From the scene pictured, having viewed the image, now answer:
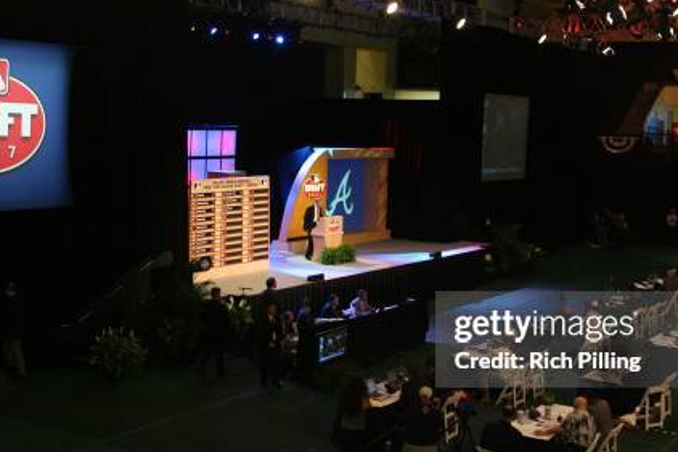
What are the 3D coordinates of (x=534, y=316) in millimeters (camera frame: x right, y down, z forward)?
(2877, 1326, 14886)

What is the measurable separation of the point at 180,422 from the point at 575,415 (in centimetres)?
422

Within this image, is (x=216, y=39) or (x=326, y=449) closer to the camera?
(x=326, y=449)

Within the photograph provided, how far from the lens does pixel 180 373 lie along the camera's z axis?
1280 centimetres

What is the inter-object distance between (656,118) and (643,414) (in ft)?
86.7

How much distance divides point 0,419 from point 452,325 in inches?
308

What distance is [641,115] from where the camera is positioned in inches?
1130

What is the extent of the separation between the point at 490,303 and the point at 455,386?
288 inches

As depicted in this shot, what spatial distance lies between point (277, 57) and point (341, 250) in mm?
5343

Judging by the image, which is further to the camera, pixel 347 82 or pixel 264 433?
pixel 347 82

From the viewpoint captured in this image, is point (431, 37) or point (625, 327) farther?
point (431, 37)

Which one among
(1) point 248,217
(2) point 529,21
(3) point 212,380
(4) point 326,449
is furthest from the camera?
(2) point 529,21

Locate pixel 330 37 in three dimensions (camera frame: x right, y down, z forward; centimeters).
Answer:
(-23, -483, 2605)

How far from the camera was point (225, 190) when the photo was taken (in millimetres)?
18707

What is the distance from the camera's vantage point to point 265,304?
12637mm

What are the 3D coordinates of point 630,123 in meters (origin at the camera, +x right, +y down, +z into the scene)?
(8.23, -2.90, 28.49)

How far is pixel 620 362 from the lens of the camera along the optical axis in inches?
457

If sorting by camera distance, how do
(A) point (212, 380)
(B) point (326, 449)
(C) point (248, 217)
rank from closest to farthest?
(B) point (326, 449) < (A) point (212, 380) < (C) point (248, 217)

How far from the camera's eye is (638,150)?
2933 centimetres

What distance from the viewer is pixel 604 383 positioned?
11.5m

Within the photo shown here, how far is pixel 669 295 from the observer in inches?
662

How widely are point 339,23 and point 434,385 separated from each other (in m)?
14.0

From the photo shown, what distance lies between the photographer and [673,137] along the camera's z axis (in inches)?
1140
